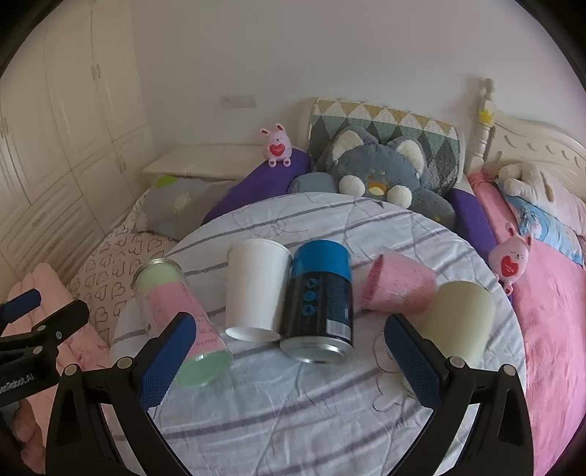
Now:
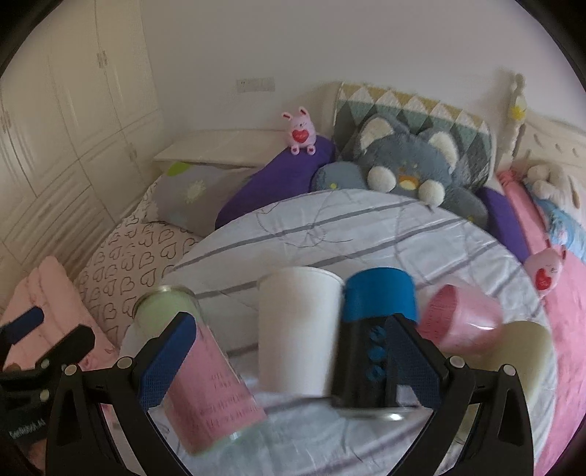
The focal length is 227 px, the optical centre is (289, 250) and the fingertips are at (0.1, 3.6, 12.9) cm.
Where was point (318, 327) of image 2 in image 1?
[268, 280]
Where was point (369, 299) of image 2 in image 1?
[308, 260]
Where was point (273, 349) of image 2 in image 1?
[234, 297]
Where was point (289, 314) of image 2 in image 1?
[247, 271]
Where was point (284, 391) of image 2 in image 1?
[241, 326]
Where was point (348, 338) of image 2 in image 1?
[291, 289]
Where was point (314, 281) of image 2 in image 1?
[266, 249]
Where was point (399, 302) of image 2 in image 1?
[333, 263]
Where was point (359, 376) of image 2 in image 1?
[297, 314]
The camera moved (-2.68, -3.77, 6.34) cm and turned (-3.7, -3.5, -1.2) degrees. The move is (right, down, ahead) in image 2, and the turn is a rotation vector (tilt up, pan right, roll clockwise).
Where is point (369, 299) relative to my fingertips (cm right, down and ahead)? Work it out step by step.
In image 1: (308, 260)
Lens distortion: small
Without the rotation = (308, 260) rotated by (3.7, 3.5, 1.2) degrees = (322, 246)
Disparity in y = 246 - 299 = -53 px
Pixels from centre = 246 - 250 = -4 px
Depth = (focal length * move down - pixels from centre * move ahead) / disparity = (227 * (-3.77) - (-4) * 6.34) / (-53) = (-855.79 - (-25.36)) / (-53) = -830.43 / (-53) = 15.7 cm
Right of the camera: about 5.9 cm
Down from the camera: about 3.6 cm
From the fingertips = (right, down, depth) - fingertips = (5.9, 3.6, 15.7) - (0.1, 3.6, 12.9) = (5.8, 0.0, 2.8) cm
Between the fingers? no
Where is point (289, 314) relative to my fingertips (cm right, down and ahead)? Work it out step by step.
In image 1: (247, 271)
Lens distortion: small
Without the rotation = (247, 271) rotated by (3.7, 3.5, 1.2) degrees = (261, 255)
Disparity in y = 255 - 314 = -59 px
Pixels from centre = 255 - 250 = 5 px
Depth = (focal length * move down - pixels from centre * move ahead) / disparity = (227 * (-3.77) - 5 * 6.34) / (-59) = (-855.79 - 31.7) / (-59) = -887.49 / (-59) = 15.0 cm
Right of the camera = (x - centre x) * depth / focal length = (289 - 289) * 15.0 / 227 = 0.0 cm
Down from the camera = (y - centre y) * depth / focal length = (314 - 250) * 15.0 / 227 = 4.2 cm
From the fingertips = (right, down, depth) - fingertips = (0.0, 4.2, 15.0) - (0.1, 3.6, 12.9) = (-0.1, 0.6, 2.1) cm
Between the fingers? no
